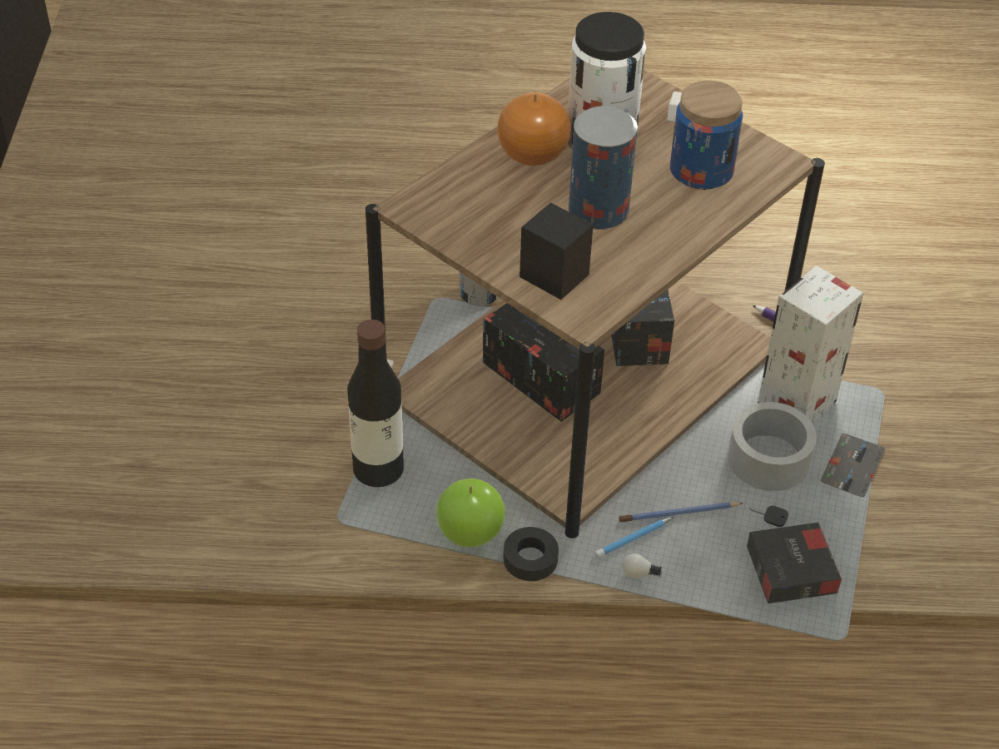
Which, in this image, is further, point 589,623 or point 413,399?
point 589,623

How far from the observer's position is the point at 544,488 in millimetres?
1886

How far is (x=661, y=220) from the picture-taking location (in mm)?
1771

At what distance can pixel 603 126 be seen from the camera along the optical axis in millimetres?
1686

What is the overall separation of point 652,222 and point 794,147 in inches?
25.89

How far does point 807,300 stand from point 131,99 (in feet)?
3.59

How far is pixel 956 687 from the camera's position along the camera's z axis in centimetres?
282.9

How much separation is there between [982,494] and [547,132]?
2.195 ft

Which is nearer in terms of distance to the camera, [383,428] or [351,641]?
[383,428]

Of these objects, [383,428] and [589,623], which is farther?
[589,623]

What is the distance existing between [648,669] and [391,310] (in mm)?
1033

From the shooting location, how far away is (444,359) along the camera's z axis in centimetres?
202.6

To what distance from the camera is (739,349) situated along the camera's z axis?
204.9 cm

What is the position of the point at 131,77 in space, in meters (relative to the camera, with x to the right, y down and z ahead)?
(-0.551, -0.445, 2.434)

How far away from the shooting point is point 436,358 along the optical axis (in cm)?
202.8

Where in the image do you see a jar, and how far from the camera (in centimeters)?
[606,65], 173.8 centimeters

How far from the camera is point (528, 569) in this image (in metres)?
1.80

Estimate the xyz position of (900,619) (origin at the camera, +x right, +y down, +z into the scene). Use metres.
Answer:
(0.444, 0.272, 1.800)
